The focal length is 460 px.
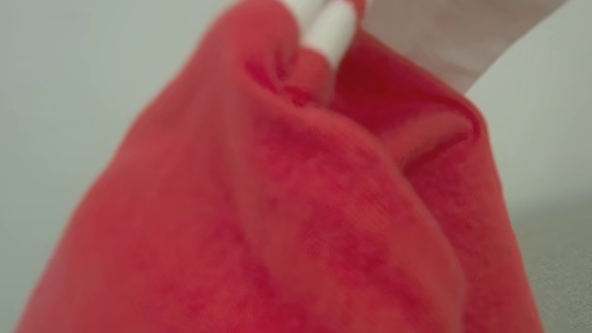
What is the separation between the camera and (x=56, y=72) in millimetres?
453

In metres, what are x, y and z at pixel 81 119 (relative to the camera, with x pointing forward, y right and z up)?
(0.476, -0.210, 0.046)

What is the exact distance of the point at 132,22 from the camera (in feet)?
1.474

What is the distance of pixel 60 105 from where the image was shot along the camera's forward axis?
1.529 feet

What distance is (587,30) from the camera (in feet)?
1.823

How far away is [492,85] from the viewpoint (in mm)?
558

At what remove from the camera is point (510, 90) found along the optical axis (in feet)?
1.867

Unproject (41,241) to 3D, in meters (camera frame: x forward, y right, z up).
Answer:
(0.523, -0.280, -0.083)

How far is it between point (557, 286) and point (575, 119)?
0.307m

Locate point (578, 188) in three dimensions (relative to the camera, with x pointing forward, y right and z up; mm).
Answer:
(664, 426, -32)

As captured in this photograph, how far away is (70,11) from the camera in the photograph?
0.433m

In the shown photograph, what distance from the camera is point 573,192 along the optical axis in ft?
2.177

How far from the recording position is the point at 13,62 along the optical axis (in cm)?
44.1

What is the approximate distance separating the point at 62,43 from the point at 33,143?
0.347 feet
